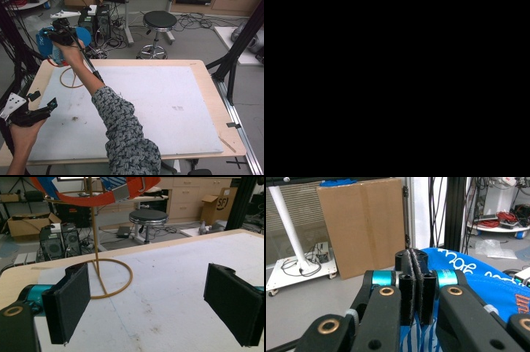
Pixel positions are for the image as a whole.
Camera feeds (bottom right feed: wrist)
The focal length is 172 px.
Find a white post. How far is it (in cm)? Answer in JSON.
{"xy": [288, 223], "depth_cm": 160.1}
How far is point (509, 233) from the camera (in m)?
2.41
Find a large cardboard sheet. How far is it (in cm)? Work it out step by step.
Position in the image: (363, 223)
Edges: (328, 233), (403, 223)
Apparent span = √((403 - 328)² + (233 - 223)²) = 76 px
True span ≈ 72.2 cm
Depth = focal length · true span / apparent span = 172 · 72.2 / 76 = 163.4 cm
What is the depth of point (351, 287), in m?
1.63
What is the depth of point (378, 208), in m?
1.58
